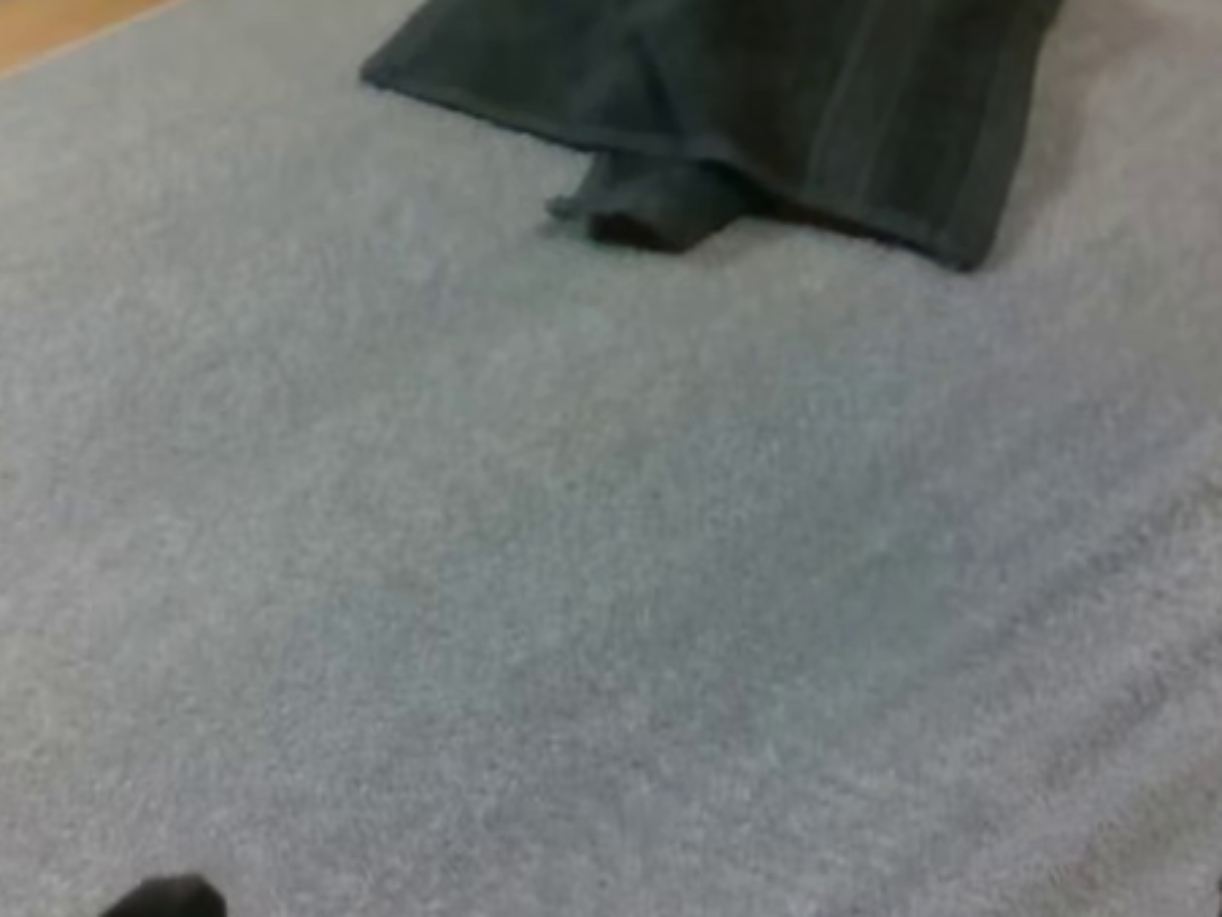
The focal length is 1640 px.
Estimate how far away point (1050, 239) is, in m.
0.566
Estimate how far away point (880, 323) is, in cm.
54.0
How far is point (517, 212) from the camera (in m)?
0.575
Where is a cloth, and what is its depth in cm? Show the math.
Pixel: (812, 52)
Edge pixels: (369, 78), (1031, 78)
Span in the image = 1031 - 369 = 662 px
True span ≈ 24.6 cm
Distance = focal length × true span / span in the image = 1640 × 24.6 / 662 = 60.9 cm
